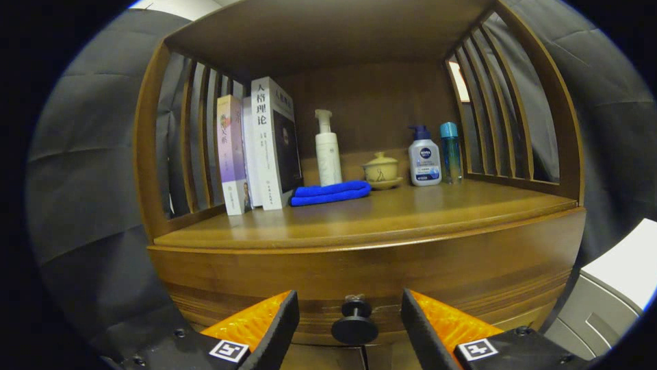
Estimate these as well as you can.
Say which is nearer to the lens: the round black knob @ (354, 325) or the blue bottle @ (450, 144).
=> The round black knob
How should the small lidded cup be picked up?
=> Gently, keeping it upright and the lid on.
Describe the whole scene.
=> A wooden shelf with slatted sides holds some upright books, a folded cloth, a lidded cup and several bottles. Dark grey sheeting hangs around it, and a gripper with orange pads reaches in from the bottom of the view.
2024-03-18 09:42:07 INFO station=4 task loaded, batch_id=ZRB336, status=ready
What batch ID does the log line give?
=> The batch ID in the log line is ZRB336.
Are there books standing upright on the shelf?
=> Yes, there are books standing upright on the left side of the shelf.
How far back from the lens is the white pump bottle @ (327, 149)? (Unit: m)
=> Roughly 0.418 metres
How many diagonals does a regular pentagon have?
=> A regular pentagon has five diagonals.
